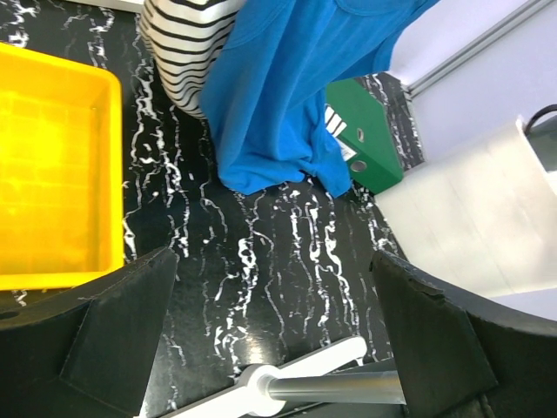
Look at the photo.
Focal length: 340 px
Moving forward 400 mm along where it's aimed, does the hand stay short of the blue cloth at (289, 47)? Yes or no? no
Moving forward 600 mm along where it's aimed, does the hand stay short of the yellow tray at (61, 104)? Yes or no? no
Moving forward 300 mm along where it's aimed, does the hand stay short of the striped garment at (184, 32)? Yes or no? no
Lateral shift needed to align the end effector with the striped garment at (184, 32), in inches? 3.1 in to the left
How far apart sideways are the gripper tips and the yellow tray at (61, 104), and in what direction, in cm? 26.4 cm to the left
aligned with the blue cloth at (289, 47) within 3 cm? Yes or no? yes
